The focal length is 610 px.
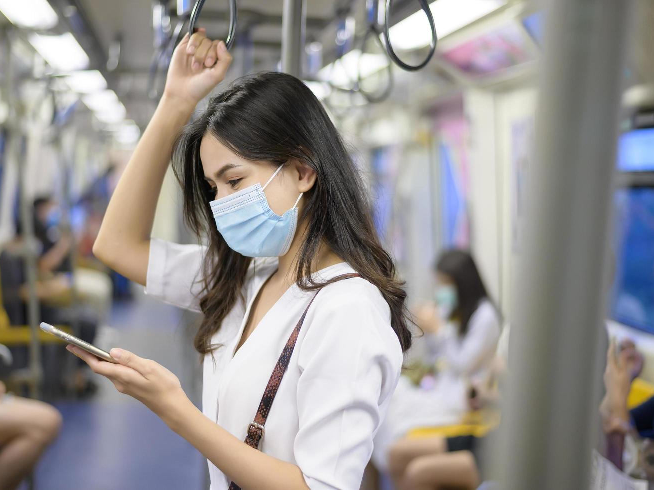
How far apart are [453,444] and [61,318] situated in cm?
396

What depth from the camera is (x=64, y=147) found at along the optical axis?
753 centimetres

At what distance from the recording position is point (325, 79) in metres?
3.76

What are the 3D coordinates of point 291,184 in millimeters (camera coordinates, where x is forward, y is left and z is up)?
(1227, 71, 122)

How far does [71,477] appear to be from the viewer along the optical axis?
11.9 feet

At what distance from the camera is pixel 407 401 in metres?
3.36

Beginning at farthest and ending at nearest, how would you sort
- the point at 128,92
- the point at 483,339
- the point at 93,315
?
the point at 93,315, the point at 128,92, the point at 483,339

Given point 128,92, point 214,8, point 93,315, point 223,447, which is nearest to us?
point 223,447

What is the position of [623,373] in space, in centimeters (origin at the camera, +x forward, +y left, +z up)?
(211, -101, -44)

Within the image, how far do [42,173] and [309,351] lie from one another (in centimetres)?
644

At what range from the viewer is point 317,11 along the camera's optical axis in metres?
2.72

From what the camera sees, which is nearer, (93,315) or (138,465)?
(138,465)

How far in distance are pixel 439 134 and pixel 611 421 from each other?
4.02m

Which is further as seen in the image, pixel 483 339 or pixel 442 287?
pixel 442 287

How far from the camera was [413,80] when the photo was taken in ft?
17.4

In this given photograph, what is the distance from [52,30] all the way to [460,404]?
9.99ft

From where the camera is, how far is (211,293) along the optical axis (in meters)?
1.43

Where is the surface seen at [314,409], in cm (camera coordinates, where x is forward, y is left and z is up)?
(102, 2, -27)

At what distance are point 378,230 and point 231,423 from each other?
23.2 inches

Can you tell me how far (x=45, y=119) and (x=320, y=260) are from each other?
19.3ft

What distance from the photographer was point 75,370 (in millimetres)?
5517

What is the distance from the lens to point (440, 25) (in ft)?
11.4

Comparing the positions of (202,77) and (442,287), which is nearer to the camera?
(202,77)
